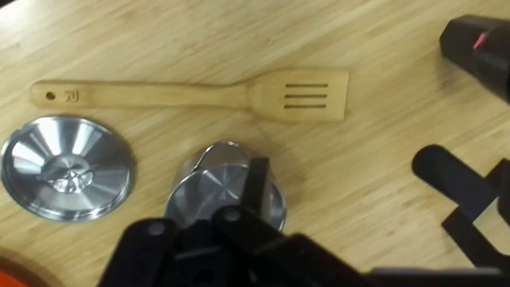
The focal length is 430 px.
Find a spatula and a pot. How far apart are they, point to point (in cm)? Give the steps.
Spatula: pixel (181, 93), depth ≈ 40.5 cm
Pot: pixel (213, 187), depth ≈ 41.6 cm
Offset in the image plane ≈ 9.5 cm
Depth offset = 41.6 − 40.5 = 1.1 cm
Total distance = √(offset in the image plane² + depth offset²) = √(9.5² + 1.1²) = 9.6 cm
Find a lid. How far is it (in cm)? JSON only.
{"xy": [68, 168], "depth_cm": 41.3}
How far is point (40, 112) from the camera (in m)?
0.393
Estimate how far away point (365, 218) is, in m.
0.535
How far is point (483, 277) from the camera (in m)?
0.095
